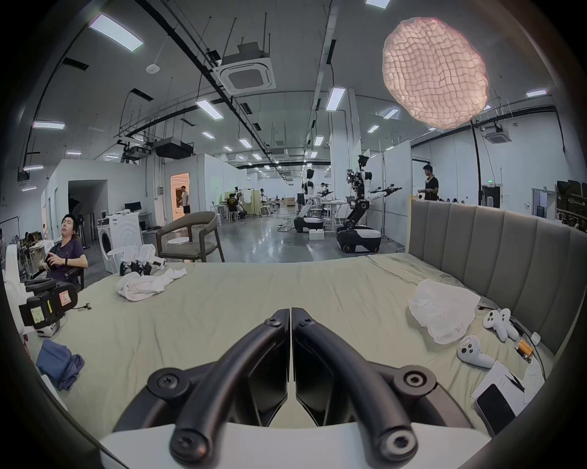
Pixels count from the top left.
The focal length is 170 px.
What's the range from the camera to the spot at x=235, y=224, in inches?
240.7 inches
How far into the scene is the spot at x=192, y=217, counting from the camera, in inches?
68.2 inches
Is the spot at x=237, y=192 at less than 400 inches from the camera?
yes
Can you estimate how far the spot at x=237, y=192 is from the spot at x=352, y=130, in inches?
204.4 inches
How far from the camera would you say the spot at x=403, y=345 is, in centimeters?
33.8 centimeters
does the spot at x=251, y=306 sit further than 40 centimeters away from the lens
yes
